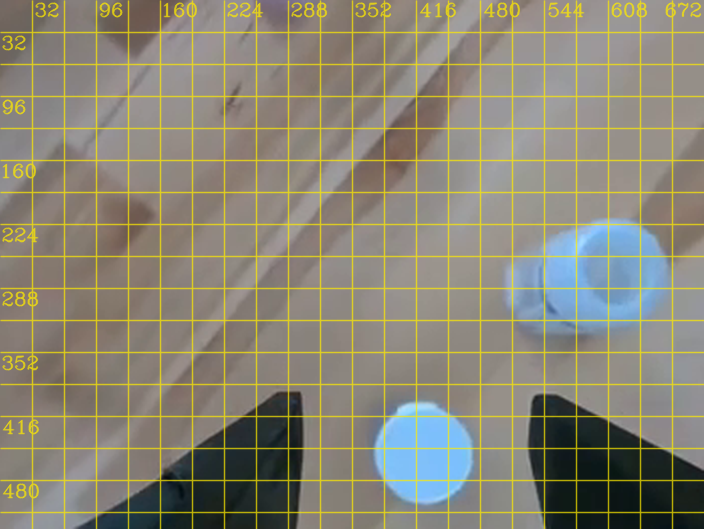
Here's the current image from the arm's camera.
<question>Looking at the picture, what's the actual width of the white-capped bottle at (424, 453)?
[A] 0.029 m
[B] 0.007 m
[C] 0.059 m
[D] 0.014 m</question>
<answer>A</answer>
